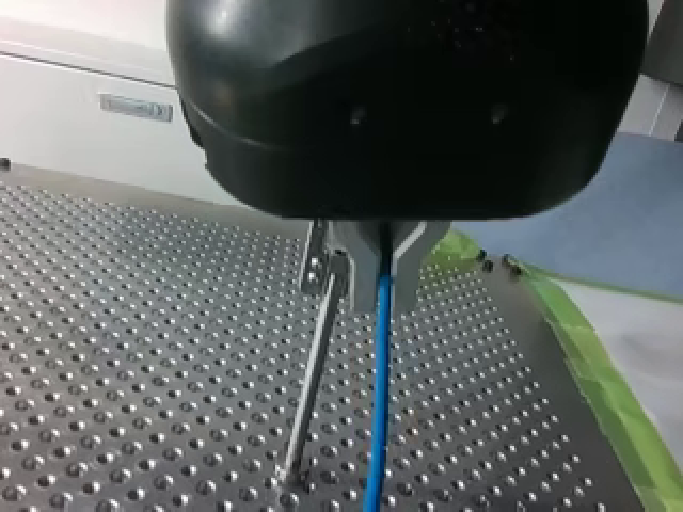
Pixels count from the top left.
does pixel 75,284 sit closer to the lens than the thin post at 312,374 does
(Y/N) N
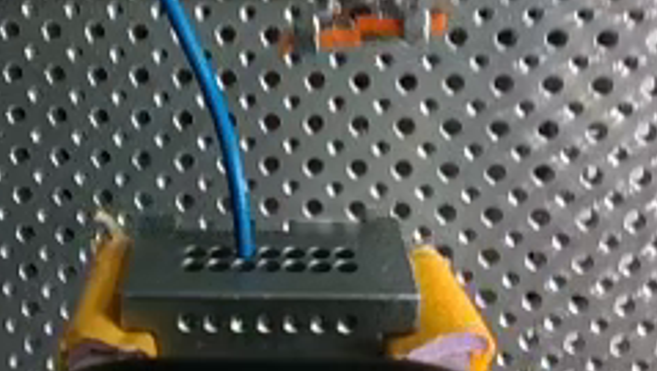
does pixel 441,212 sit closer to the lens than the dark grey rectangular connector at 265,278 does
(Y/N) N
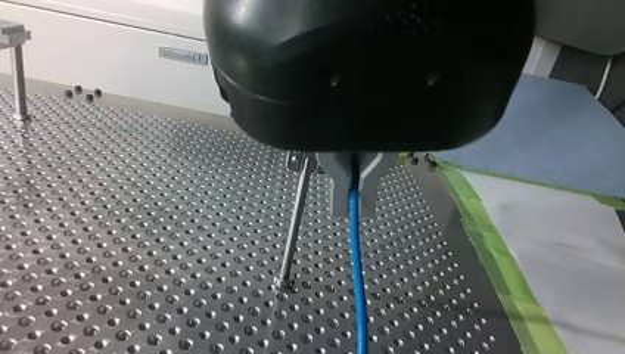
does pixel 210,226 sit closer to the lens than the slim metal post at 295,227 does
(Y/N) N
